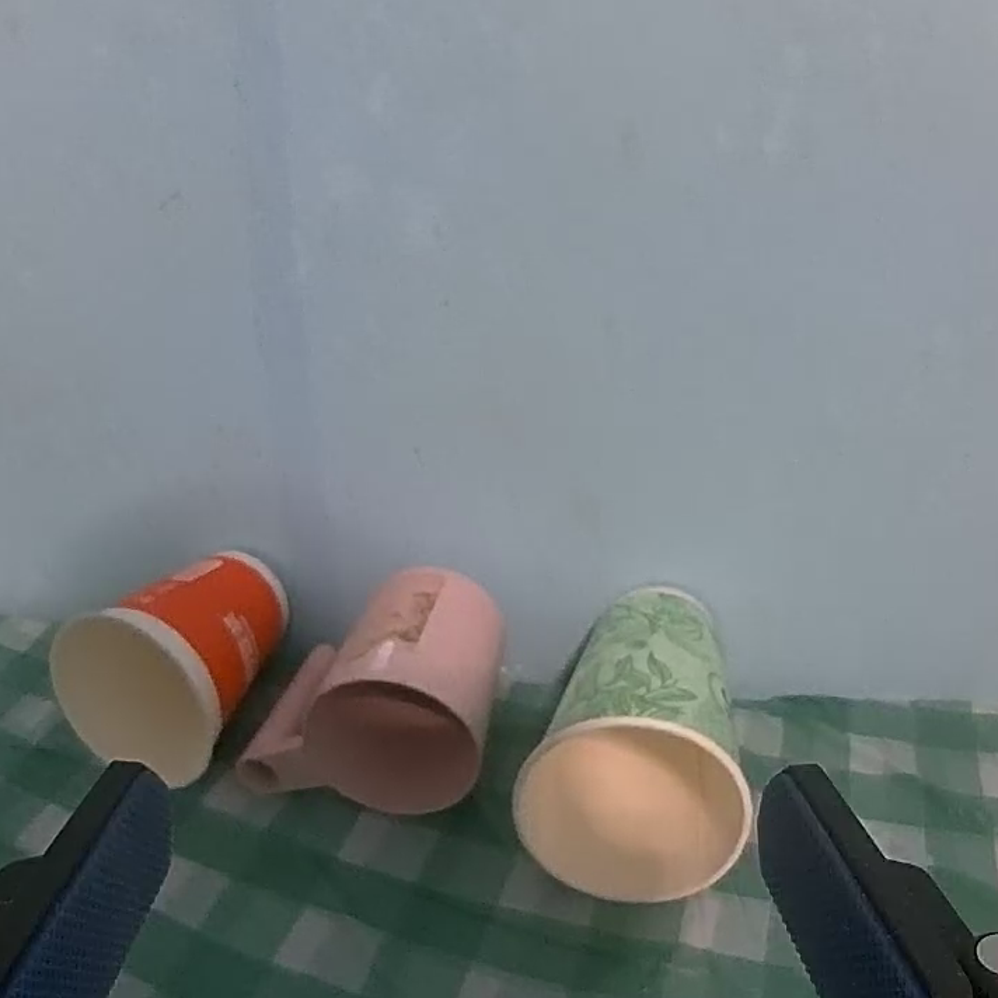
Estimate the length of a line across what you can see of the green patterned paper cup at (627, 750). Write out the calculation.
Physical size: about 7.6 cm
Edge pixels: (518, 773), (732, 729)
Apparent size = sqrt((732 - 518)^2 + (773 - 729)^2) = 218 px
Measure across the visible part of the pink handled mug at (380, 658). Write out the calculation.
Physical size: about 10.4 cm
Edge pixels: (350, 801), (399, 572)
Apparent size = sqrt((399 - 350)^2 + (801 - 572)^2) = 234 px
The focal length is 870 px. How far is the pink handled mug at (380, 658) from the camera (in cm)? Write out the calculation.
Depth = focal length * physical size / apparent size = 870 * 10.4 / 234 = 38.7 cm
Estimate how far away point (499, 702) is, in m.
0.423
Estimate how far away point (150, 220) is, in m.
0.364
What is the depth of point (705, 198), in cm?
31.3
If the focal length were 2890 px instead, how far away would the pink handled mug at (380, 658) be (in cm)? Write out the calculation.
Depth = focal length * physical size / apparent size = 2890 * 10.4 / 234 = 128.4 cm
